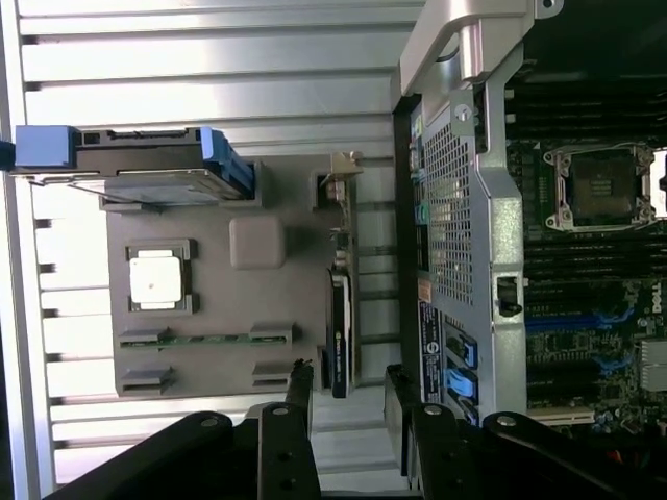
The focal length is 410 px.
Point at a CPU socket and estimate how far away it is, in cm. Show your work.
Location: (602, 181)
Edges: (554, 189), (650, 186)
Size in the image = sqrt((650 - 554)^2 + (189 - 186)^2) = 96 px
Actual size ≈ 8.3 cm
Depth = focal length * actual size / size in the image = 410 * 8.3 / 96 = 35.4 cm
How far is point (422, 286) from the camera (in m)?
0.336
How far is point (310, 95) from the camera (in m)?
0.362
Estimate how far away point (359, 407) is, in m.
0.374
